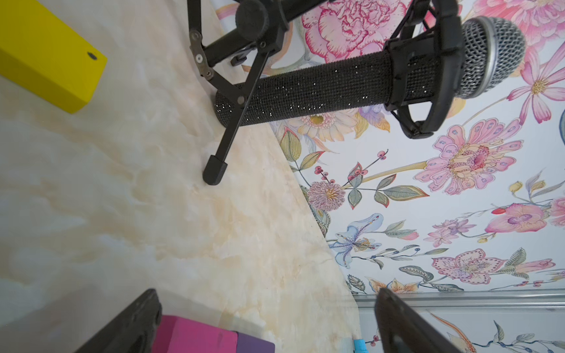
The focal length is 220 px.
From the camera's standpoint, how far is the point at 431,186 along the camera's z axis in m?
0.45

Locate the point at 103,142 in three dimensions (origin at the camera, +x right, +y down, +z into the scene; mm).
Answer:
(-95, -17, 111)

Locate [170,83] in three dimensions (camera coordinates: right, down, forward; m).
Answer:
(-0.087, -0.067, 0.167)

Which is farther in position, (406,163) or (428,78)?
(406,163)

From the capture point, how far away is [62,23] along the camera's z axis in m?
0.09

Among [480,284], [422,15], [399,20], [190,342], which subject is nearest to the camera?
[190,342]

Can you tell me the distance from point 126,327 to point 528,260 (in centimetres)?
79.8

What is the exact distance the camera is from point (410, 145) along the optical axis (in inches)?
15.71

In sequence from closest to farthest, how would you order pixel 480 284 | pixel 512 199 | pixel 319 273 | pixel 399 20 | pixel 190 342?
pixel 190 342 → pixel 399 20 → pixel 319 273 → pixel 512 199 → pixel 480 284

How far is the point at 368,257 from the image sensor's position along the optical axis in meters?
0.63

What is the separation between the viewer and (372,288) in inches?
28.71

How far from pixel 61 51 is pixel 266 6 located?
0.384ft

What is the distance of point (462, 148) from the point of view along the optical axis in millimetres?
392

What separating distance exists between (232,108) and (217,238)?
4.38 inches

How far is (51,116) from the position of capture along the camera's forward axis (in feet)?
0.30

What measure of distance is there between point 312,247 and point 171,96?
33.8 cm

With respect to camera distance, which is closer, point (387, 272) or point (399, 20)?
point (399, 20)

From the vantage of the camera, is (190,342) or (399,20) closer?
(190,342)

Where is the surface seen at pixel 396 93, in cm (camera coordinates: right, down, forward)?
(8.5, -5.9, 17.4)

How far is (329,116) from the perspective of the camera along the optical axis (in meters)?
0.38

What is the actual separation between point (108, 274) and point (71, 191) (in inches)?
1.57

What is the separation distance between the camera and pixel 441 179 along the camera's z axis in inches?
17.15

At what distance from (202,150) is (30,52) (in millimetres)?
111
